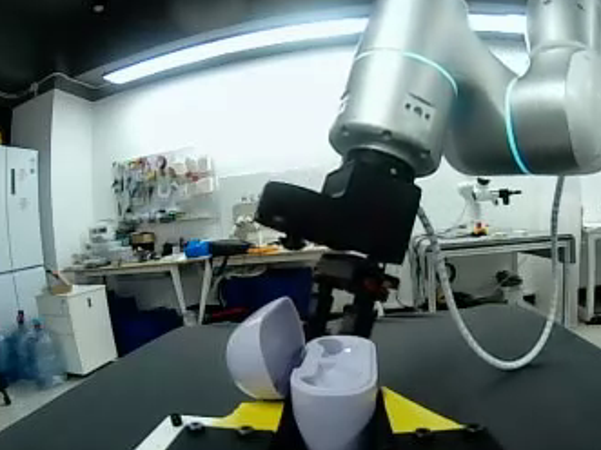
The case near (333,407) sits 0.09 m from the camera.
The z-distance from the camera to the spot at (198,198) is 3.31 m.
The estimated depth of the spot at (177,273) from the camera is 2.78 m.
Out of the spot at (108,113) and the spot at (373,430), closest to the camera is the spot at (373,430).
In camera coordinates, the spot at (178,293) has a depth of 2.78 m.
